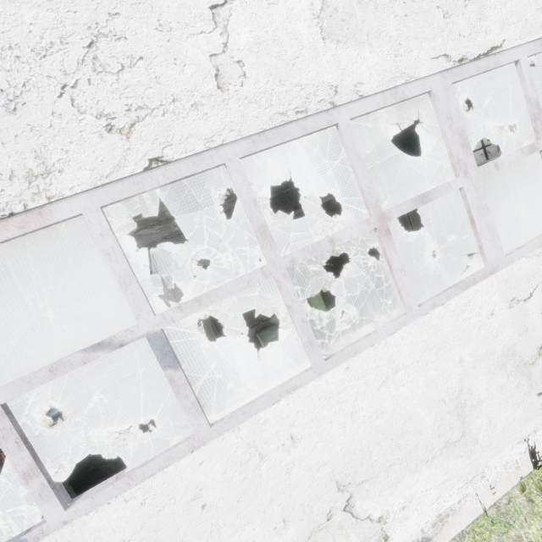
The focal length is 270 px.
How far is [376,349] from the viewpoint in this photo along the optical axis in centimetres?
298

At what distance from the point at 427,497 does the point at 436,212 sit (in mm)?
10611

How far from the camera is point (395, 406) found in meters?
3.07

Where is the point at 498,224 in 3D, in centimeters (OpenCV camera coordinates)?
(1105, -224, 1316)

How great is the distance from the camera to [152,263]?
758 inches

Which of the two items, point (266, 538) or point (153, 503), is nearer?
point (153, 503)

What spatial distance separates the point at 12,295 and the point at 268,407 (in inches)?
396

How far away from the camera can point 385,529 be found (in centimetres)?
307

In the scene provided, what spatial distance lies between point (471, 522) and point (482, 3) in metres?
6.34

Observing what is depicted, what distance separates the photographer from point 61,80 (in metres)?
2.19

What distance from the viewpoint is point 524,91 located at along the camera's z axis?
11.6 feet

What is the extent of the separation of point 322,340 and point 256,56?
28.3 ft

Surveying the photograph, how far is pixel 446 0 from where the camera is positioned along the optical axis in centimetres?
311

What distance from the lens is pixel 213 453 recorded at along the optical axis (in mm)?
2564

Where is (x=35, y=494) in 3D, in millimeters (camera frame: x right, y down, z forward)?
(-1943, 1845, 2240)

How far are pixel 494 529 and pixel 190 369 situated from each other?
36.1ft

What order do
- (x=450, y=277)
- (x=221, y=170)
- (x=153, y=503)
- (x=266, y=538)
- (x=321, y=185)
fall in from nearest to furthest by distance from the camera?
(x=153, y=503), (x=266, y=538), (x=221, y=170), (x=450, y=277), (x=321, y=185)

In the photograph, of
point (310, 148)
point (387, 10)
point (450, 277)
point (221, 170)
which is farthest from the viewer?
point (310, 148)

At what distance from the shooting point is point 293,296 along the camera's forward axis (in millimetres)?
2766

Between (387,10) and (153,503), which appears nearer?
(153,503)

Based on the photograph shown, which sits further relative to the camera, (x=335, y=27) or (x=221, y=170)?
(x=221, y=170)

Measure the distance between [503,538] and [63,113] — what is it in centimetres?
625

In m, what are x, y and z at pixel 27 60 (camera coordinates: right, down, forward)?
(-1.91, -1.65, 2.13)
